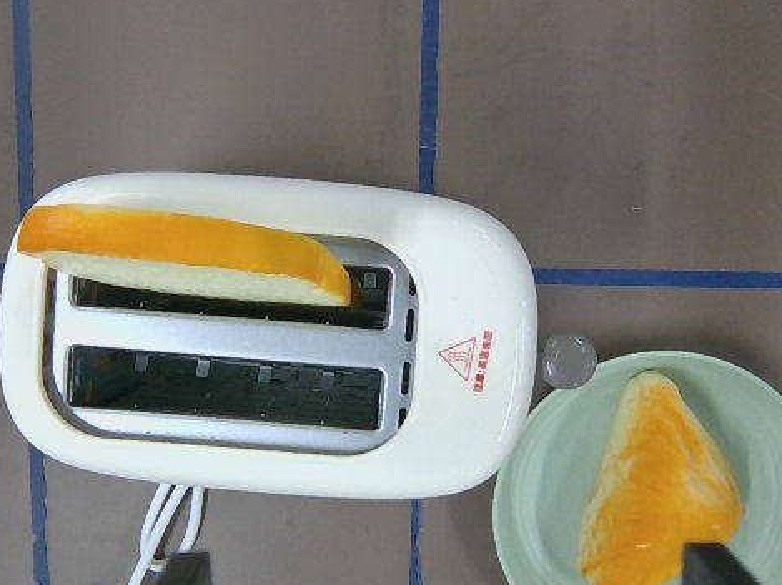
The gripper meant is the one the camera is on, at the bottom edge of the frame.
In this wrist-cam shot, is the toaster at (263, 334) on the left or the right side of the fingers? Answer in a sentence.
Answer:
In the photo, the toaster at (263, 334) is found to the left of the gripper.
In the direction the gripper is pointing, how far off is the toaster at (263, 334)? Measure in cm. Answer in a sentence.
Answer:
Looking down the gripper's axis, the fingertips are behind the toaster at (263, 334) by 15.7 cm.
